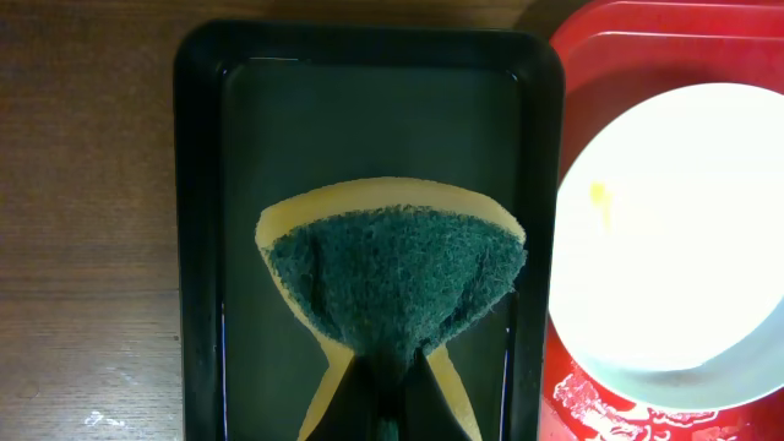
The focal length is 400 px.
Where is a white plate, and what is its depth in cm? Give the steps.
Location: (668, 281)
Endpoints: (667, 93), (667, 408)
Apparent size = 408 − 93 = 315 px
Physical size ≈ 18.5 cm
Distance = focal length × physical size ÷ apparent size = 400 × 18.5 ÷ 315 = 23.5 cm
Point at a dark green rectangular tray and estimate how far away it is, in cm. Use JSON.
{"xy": [316, 105], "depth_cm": 22.7}
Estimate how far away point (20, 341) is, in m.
0.240
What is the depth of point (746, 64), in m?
0.232
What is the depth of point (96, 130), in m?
0.230
